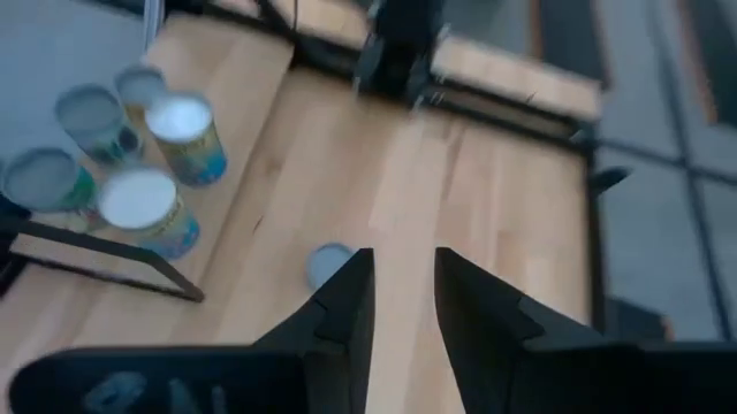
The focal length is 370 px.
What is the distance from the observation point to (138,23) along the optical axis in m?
0.64

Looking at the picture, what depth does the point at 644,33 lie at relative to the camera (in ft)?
7.89

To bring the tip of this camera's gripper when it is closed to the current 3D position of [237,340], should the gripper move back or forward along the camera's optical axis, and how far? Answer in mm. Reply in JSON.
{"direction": "forward", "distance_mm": 329}

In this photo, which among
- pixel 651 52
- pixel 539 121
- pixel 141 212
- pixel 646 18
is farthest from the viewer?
pixel 646 18

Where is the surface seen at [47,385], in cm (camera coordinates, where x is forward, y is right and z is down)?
(3.5, -3.0, 1.7)

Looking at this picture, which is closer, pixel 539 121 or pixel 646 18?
pixel 539 121

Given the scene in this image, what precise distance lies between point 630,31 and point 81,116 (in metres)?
3.02

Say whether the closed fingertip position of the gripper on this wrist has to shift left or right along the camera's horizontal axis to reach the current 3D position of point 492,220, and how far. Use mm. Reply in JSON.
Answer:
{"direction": "right", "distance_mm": 181}

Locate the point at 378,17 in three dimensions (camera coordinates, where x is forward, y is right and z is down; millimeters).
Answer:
(523, 15, -264)

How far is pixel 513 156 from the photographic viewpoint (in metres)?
0.63

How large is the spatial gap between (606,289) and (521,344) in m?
0.59

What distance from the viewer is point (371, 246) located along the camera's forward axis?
51.8 centimetres

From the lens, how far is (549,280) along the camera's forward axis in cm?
54.1

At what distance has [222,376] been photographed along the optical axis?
34mm

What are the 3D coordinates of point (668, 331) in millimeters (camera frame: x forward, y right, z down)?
(1473, 1204, 509)

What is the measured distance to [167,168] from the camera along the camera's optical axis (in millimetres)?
469

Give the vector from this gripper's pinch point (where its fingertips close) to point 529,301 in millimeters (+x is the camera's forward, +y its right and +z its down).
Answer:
(-38, 21, 0)

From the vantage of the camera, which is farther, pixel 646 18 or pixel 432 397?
pixel 646 18

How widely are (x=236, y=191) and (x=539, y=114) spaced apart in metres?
0.53

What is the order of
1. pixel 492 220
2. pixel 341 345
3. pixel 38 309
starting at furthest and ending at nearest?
pixel 492 220, pixel 38 309, pixel 341 345

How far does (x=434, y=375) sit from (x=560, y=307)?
0.696 ft

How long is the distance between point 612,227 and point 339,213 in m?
1.63

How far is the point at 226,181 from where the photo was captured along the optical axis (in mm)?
479

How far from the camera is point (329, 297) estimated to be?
0.240 ft

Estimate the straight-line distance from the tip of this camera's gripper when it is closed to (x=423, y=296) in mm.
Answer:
410

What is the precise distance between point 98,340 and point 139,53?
45.7 cm

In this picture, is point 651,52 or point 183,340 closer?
point 183,340
